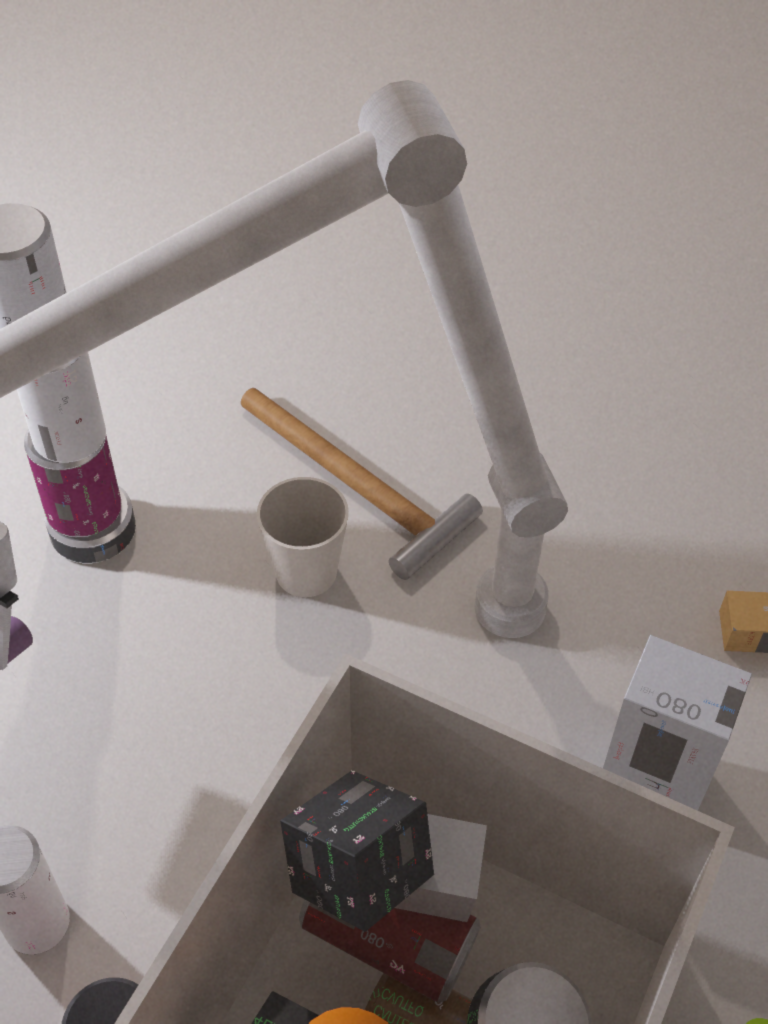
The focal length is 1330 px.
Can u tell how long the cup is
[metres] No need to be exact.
0.11m.

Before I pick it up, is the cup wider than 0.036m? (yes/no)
Yes.

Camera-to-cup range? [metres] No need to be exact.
1.29m.

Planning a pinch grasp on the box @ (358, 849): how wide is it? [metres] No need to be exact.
0.11m.

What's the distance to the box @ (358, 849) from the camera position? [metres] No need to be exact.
0.86m.

